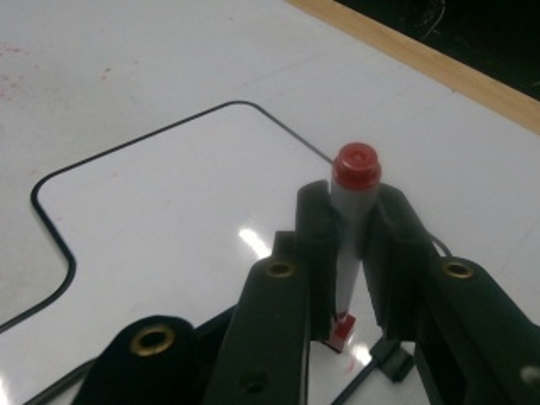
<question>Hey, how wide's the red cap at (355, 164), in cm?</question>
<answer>About 1.1 cm across.</answer>
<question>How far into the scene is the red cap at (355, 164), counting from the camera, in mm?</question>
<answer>I'd estimate 85 mm.</answer>
